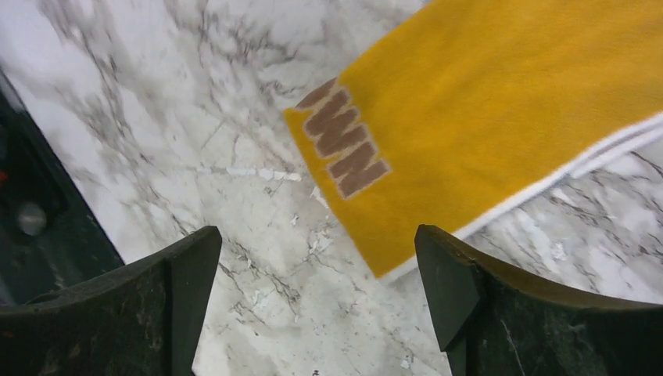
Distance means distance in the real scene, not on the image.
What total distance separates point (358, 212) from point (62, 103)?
293 mm

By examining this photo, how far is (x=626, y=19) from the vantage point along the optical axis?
0.610 ft

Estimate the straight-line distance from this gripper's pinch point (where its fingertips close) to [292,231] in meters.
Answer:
0.11

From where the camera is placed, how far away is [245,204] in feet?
0.86

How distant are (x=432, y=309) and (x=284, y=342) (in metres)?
0.16

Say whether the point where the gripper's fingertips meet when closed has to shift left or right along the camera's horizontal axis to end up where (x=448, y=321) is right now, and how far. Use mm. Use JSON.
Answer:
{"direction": "right", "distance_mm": 44}

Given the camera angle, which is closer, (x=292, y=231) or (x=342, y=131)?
(x=342, y=131)

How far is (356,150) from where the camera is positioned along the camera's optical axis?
0.22 meters

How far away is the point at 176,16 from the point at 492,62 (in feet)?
0.80

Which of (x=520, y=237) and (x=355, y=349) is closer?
(x=520, y=237)

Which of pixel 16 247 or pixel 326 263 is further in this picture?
pixel 16 247

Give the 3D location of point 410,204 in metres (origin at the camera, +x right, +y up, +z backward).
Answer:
(0.049, -0.009, -0.218)

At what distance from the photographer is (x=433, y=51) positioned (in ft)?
0.69

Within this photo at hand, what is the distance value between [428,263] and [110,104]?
0.985 feet

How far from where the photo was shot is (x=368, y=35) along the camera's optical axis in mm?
235

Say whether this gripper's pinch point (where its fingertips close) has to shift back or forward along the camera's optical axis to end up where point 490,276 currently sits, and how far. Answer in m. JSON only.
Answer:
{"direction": "back", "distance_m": 0.062}

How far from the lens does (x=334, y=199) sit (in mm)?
229

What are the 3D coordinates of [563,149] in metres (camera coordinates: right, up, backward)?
(0.135, 0.024, -0.197)

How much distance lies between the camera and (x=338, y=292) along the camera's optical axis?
0.801ft

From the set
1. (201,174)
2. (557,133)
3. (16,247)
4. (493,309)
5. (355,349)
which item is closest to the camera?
(493,309)

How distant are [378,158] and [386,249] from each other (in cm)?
6.0

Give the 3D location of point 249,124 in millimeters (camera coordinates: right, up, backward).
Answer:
(-65, 50, -259)

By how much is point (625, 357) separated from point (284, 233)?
0.22m

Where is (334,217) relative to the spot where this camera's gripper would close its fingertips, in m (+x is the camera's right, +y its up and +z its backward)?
(0.007, -0.001, -0.094)

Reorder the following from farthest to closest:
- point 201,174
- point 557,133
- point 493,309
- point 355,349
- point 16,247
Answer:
point 16,247, point 201,174, point 355,349, point 557,133, point 493,309

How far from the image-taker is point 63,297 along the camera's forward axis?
0.249 ft

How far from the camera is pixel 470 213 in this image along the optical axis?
209mm
